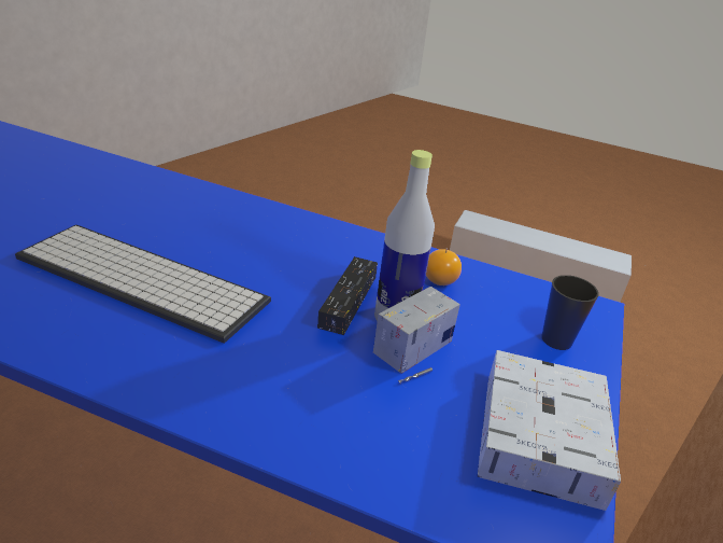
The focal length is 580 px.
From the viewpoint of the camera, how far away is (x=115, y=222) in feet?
3.922

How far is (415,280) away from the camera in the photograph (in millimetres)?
939

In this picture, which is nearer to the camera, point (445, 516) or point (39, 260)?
point (445, 516)

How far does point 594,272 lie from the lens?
8.869 feet

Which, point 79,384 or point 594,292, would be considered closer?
point 79,384

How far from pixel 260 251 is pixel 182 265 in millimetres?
156

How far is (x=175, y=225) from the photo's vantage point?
47.55 inches

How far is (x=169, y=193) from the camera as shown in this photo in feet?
4.340

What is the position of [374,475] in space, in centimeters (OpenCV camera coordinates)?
(1.8, 25.7, 73.7)

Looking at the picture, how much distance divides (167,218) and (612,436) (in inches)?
36.71

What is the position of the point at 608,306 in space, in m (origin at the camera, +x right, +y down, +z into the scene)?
(0.480, 0.068, 1.110)

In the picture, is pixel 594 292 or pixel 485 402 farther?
pixel 594 292

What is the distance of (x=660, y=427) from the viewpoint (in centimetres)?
213.9

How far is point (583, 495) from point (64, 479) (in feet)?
5.187

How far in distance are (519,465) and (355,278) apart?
0.448 meters

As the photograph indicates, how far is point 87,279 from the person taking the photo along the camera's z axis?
1004mm

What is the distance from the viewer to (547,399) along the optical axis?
79.5 cm
